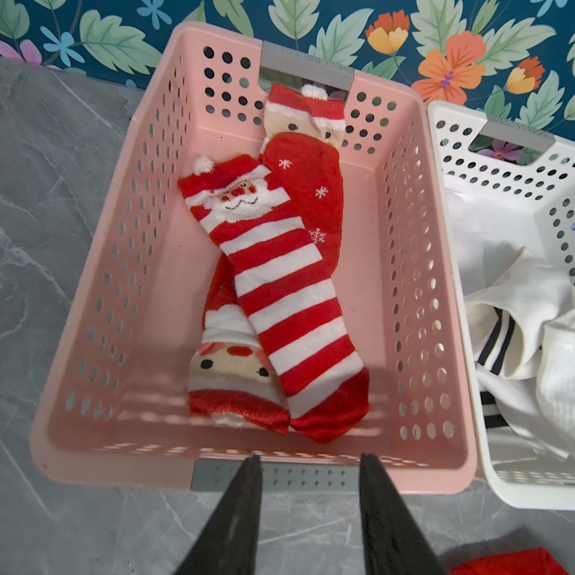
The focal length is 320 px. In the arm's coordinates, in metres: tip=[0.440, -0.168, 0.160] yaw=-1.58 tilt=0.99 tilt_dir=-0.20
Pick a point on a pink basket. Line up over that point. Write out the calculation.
Pink basket: pixel (110, 473)
Spot straight below the gripper: (281, 473)
Error right in the image: about -0.070 m
Error up in the image: about 0.000 m
Image right, in the arm's axes = (cos(yaw), sin(yaw)) = (cos(-1.58), sin(-1.58)) = (-0.009, -1.000)
Image up, in the arm's axes = (-sin(yaw), cos(yaw)) = (1.000, -0.009)
Move = error right * image right + error up * image up = -0.070 * (-0.009, -1.000) + 0.000 * (1.000, -0.009) = (0.001, 0.070) m
Target = tip + move = (0.440, -0.168) + (0.001, 0.070) = (0.441, -0.098) m
Length of the move = sqrt(0.001^2 + 0.070^2) = 0.070 m
Already lined up (within 0.02 m)? 0.070 >= 0.02, so no
